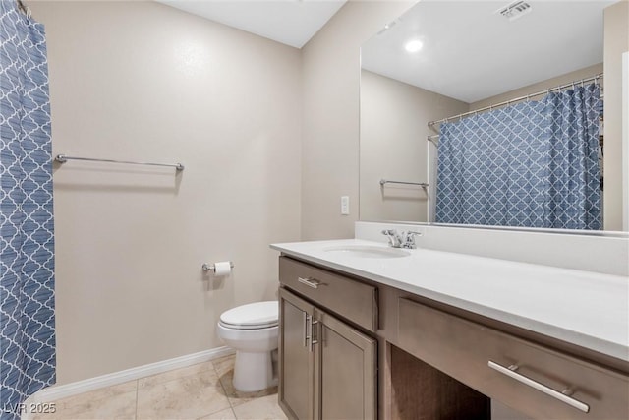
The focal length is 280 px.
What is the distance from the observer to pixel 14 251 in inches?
46.2

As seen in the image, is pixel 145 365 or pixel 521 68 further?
pixel 145 365

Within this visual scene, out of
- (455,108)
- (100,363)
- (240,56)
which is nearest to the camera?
(455,108)

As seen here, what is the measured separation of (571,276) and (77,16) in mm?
2568

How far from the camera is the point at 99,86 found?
1677 mm

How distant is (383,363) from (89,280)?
1719 mm

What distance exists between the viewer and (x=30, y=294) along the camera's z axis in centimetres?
137

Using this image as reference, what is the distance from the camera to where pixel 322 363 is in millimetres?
1087

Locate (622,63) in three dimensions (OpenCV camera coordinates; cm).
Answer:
(91, -43, 84)

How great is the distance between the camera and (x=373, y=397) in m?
0.85

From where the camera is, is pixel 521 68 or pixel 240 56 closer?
pixel 521 68

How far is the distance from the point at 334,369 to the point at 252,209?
4.58ft

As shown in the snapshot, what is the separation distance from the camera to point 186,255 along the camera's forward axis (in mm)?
1928

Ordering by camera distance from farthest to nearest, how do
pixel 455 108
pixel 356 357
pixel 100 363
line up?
pixel 100 363, pixel 455 108, pixel 356 357

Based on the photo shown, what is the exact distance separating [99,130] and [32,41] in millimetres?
468

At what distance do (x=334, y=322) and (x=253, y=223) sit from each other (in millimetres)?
1304

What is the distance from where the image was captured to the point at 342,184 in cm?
192

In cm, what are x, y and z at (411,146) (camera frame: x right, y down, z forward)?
(52, -34, 151)

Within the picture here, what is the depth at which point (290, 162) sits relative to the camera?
7.68ft

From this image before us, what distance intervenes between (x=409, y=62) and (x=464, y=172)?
69 centimetres

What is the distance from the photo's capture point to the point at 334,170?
6.53 ft

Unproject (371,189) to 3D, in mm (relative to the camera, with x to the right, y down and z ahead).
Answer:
(350, -126, 1726)

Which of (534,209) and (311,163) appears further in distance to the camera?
(311,163)
